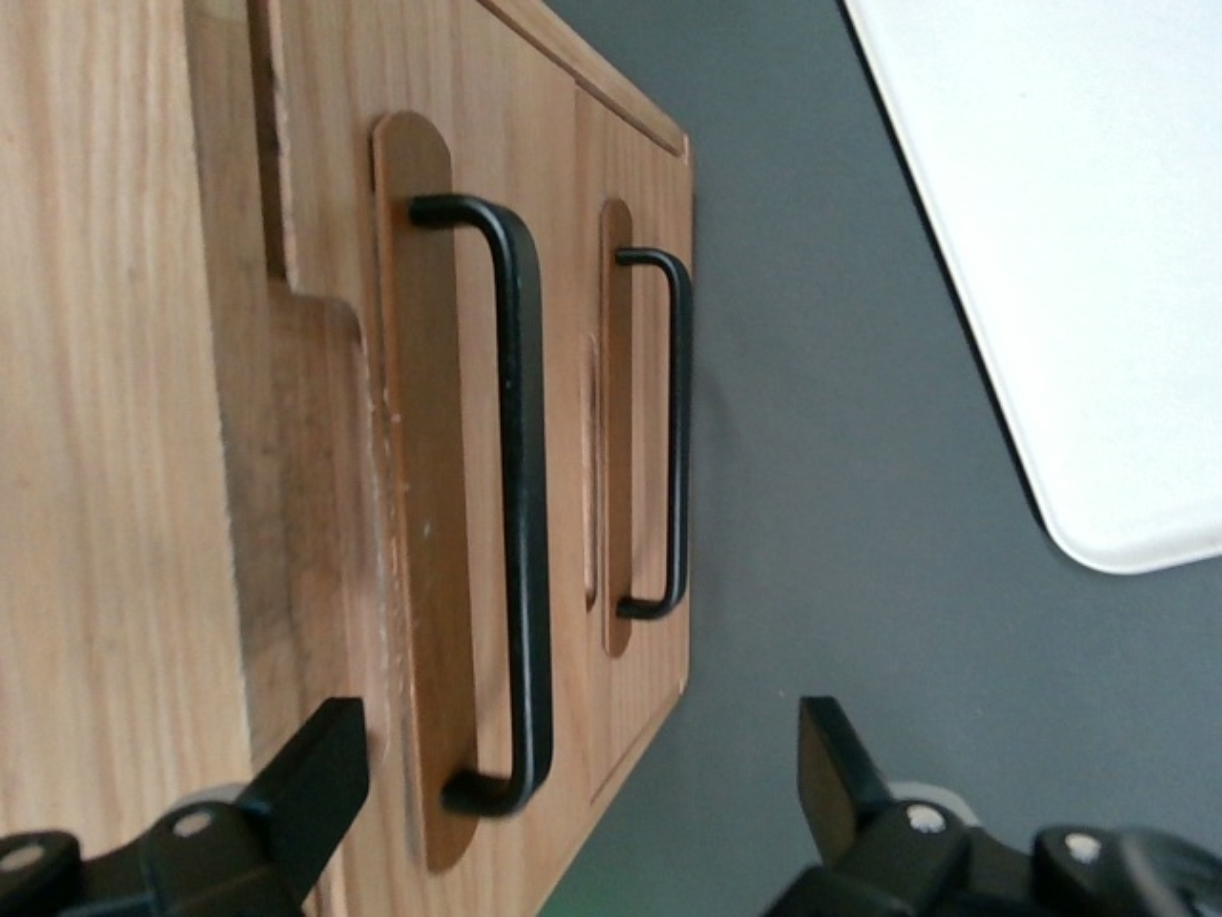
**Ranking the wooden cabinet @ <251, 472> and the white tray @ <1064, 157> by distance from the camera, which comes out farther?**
The white tray

